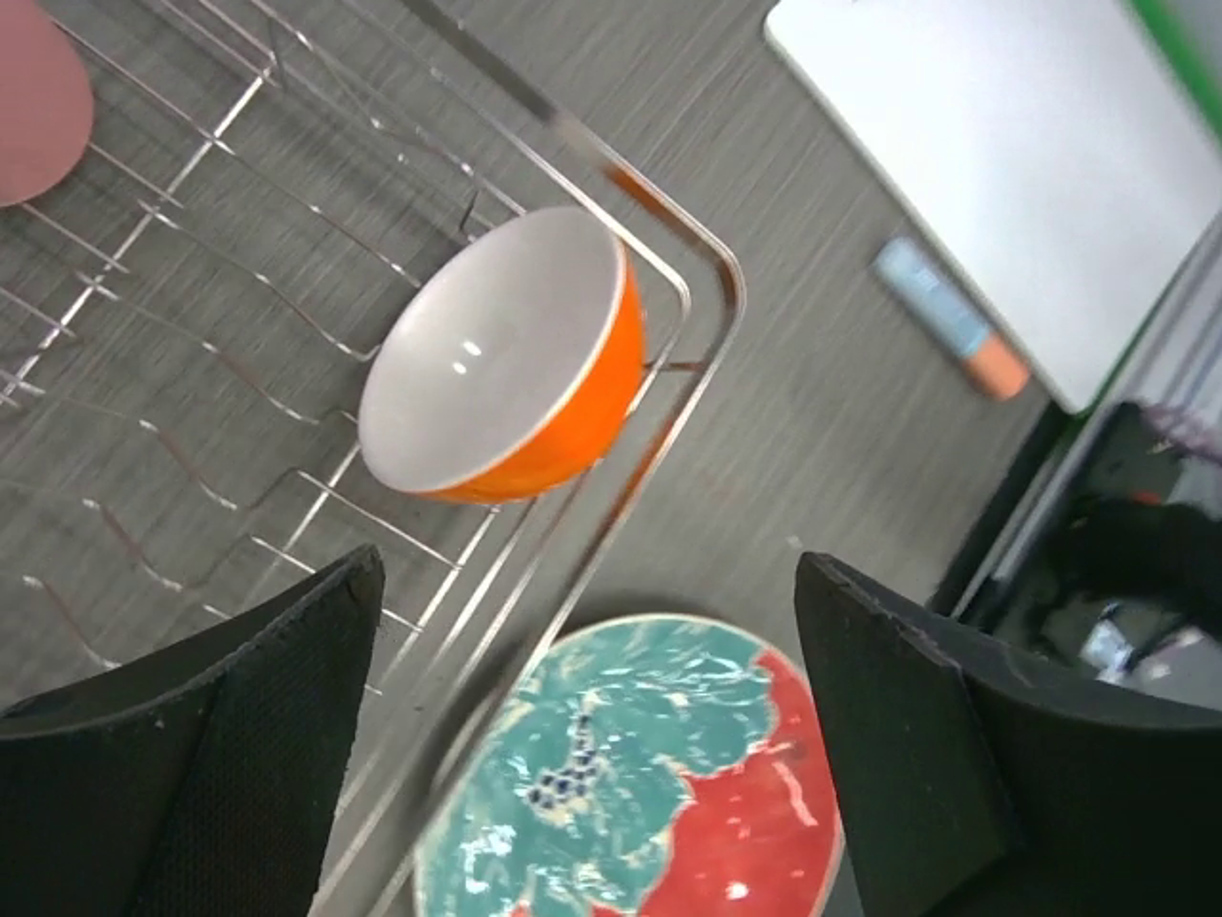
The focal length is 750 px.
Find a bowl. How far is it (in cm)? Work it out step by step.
Position in the image: (503, 383)
Endpoints: (394, 488), (627, 256)
Size in pixels = √((627 - 394)² + (488 - 256)²) = 329 px
Actual size ≈ 10.4 cm
Distance = focal length × actual size / size in pixels = 750 × 10.4 / 329 = 23.7 cm
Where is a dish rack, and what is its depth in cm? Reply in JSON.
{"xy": [291, 161], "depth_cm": 31.3}
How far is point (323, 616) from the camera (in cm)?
10.7
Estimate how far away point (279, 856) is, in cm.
9.1
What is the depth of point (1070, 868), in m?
0.06
